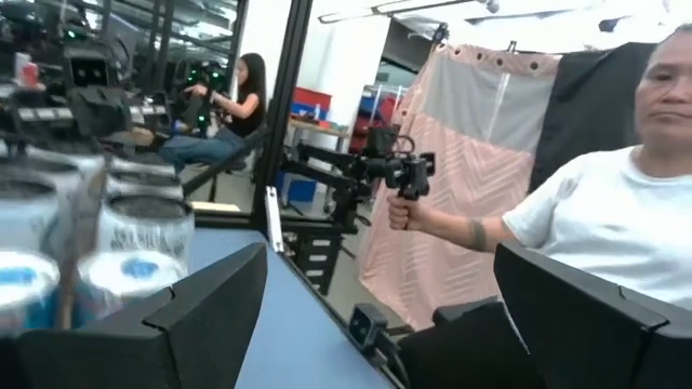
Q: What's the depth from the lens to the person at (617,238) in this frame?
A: 0.6 m
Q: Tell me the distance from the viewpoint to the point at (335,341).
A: 0.5 m
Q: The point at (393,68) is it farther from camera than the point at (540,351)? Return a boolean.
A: true
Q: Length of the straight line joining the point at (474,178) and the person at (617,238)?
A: 1.3 m
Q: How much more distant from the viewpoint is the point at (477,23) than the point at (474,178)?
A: 1.1 m
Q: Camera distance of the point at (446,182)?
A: 2.0 m
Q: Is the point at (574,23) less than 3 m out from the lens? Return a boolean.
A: true
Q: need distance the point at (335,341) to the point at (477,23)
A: 3.3 m
